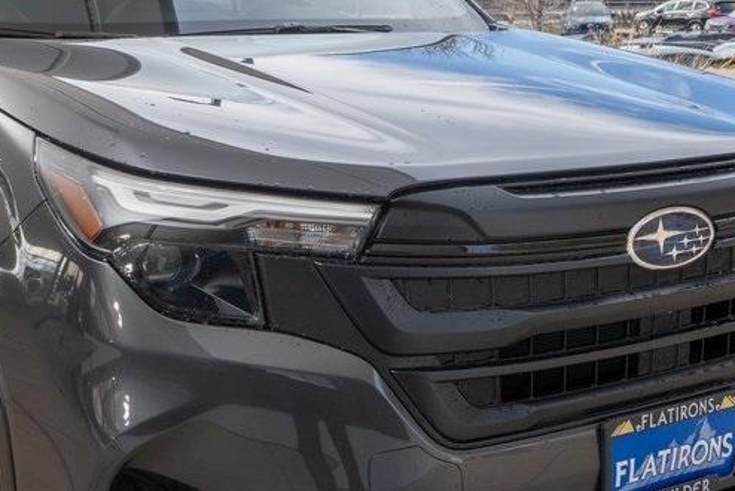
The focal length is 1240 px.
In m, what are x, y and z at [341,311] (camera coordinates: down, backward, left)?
(0.11, -1.99, 0.04)

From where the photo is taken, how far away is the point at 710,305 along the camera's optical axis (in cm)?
233

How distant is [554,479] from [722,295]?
488 mm

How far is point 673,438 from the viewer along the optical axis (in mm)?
2294

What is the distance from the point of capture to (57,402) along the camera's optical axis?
2.06 meters

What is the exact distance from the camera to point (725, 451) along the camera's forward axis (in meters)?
2.39

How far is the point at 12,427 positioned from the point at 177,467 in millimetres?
399

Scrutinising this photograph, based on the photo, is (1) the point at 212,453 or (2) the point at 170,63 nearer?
(1) the point at 212,453

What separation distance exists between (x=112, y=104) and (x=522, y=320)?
83 centimetres

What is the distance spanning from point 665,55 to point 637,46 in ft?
21.5

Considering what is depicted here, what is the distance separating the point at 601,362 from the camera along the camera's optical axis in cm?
221

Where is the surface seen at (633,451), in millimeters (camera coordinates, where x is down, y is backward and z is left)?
(369, -2235, -473)

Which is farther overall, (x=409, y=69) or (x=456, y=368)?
(x=409, y=69)

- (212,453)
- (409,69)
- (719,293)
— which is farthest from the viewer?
(409,69)

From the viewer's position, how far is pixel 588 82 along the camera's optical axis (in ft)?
9.03

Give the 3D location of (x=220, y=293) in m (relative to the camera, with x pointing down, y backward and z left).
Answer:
(0.08, -1.99, 0.24)

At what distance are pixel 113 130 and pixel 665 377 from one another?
109 cm

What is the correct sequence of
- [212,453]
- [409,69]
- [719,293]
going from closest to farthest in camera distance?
1. [212,453]
2. [719,293]
3. [409,69]

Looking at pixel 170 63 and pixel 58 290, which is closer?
pixel 58 290

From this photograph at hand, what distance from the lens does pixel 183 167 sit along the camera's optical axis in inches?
80.3

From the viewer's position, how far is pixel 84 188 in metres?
2.09

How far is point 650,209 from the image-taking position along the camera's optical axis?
2206 mm

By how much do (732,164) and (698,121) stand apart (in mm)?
165
